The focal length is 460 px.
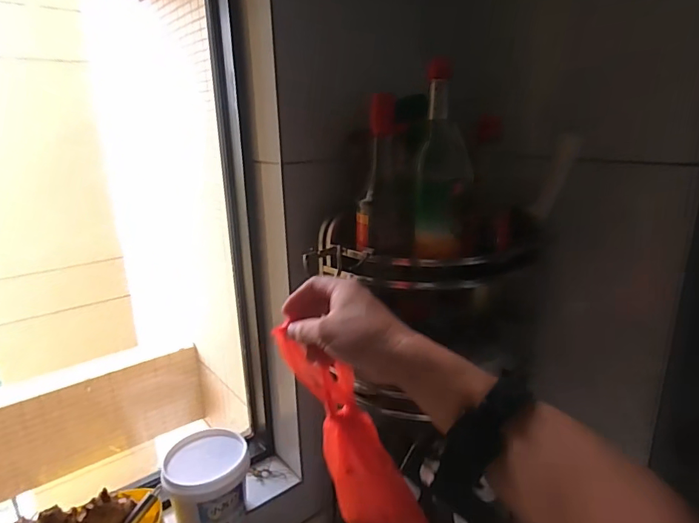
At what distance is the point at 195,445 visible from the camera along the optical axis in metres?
0.736

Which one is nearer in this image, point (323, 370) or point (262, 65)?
point (323, 370)

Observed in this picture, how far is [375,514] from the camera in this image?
478 mm

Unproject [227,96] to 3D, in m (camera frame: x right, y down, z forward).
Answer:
(-0.191, -0.260, 0.722)

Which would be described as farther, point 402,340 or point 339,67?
point 339,67

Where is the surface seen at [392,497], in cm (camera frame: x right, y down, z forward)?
(4.5, 24.4, 47.2)

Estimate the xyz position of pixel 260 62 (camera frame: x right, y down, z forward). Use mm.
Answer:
(-134, -300, 691)

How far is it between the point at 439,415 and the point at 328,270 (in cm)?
35.7

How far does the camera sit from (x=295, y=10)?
619 mm

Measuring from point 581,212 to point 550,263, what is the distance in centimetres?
11.6

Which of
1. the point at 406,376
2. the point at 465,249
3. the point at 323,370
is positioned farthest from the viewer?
the point at 465,249

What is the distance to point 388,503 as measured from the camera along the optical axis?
1.550 ft

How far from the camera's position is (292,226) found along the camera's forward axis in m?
0.696

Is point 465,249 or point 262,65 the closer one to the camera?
point 465,249

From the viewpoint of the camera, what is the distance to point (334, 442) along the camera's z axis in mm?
481

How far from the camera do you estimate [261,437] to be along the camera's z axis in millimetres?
895

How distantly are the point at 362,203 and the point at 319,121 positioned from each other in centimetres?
15.3

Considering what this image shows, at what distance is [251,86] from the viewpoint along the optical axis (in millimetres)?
699

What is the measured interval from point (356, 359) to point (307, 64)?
0.454 meters

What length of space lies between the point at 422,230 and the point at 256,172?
0.981ft

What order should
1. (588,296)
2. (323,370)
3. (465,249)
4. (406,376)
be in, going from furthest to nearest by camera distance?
1. (588,296)
2. (465,249)
3. (323,370)
4. (406,376)

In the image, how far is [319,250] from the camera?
66.9cm

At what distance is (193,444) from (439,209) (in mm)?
538
